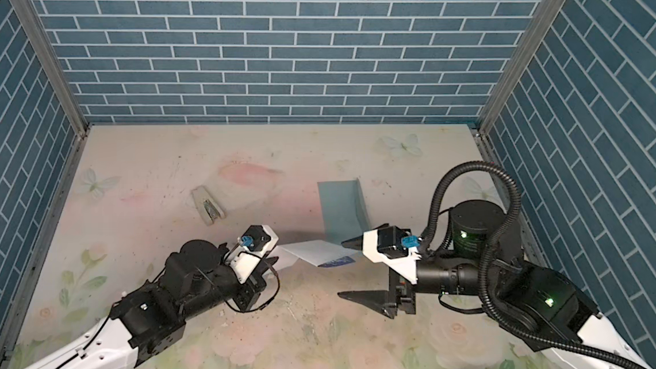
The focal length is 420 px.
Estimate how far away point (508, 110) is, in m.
1.178
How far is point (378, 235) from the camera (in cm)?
51.6
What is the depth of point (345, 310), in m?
0.898
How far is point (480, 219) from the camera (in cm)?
49.3
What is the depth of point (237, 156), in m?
1.170
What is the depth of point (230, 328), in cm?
86.9
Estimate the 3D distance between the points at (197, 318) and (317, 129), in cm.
62.7
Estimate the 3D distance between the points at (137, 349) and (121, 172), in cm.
67.4
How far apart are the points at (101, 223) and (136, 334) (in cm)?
55.2
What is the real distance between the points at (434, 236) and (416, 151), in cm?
75.2
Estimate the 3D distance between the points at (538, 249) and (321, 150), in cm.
59.1
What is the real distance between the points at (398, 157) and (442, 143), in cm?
15.8
